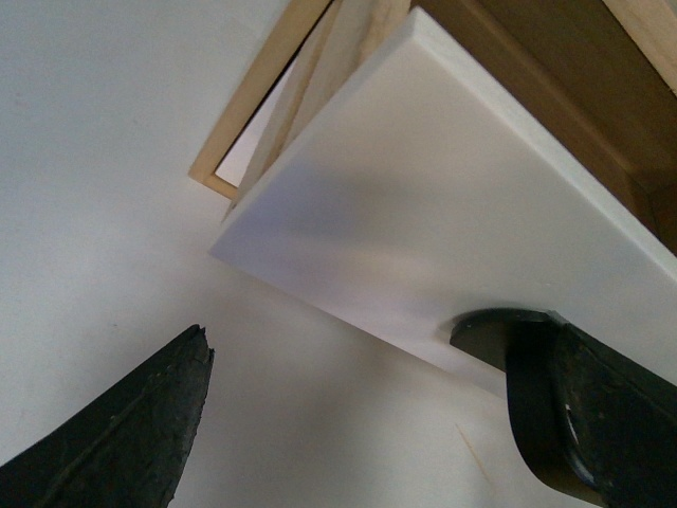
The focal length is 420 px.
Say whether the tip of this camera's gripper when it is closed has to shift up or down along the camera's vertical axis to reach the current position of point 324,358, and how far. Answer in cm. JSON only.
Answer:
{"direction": "down", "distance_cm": 4.1}

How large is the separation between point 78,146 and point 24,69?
4.9 cm

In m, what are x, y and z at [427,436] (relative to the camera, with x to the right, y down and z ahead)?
(0.060, 0.117, 0.280)

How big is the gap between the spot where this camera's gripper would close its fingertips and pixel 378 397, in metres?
0.181

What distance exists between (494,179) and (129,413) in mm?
73

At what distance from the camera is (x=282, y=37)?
0.167m

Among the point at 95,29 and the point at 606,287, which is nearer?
the point at 606,287

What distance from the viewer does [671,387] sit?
0.075 meters

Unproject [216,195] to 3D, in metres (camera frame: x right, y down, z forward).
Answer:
(-0.074, -0.040, 0.257)

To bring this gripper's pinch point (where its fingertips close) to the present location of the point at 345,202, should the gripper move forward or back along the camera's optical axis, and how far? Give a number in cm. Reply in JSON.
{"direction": "back", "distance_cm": 2.0}

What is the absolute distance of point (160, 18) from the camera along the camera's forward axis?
287 mm

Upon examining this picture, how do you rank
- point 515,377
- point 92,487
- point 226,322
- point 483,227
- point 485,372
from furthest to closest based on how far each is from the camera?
point 226,322, point 485,372, point 515,377, point 483,227, point 92,487

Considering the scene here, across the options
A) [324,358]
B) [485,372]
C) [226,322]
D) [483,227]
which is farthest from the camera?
[324,358]

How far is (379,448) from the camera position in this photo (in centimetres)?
25.5

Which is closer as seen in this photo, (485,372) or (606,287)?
(606,287)

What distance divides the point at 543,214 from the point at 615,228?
0.013 meters

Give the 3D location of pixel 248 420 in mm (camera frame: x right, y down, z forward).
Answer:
(-46, 82, 215)

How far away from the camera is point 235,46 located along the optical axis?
321 millimetres

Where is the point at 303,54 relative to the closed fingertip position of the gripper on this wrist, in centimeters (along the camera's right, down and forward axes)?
(-2.3, -9.4, 5.2)

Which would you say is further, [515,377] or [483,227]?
[515,377]

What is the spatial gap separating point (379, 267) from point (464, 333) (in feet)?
0.098

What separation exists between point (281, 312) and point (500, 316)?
169 mm

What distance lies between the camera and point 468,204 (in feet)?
0.252

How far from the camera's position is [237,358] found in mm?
225

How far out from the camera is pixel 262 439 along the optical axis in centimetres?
21.6

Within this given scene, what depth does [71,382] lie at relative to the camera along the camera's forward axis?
0.179 metres

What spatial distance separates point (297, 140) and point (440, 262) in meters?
0.041
